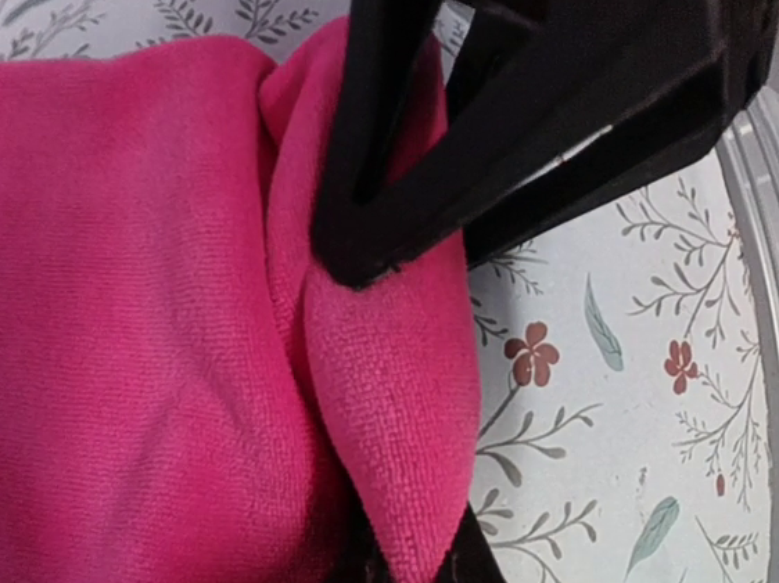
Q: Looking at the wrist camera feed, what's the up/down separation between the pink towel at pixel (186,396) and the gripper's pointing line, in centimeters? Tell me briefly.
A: Nudge it 2.8 centimeters up.
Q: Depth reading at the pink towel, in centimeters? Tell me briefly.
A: It's about 8.3 centimeters away.
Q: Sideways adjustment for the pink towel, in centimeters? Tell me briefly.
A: 4.4 centimeters left to line up with the pink towel.
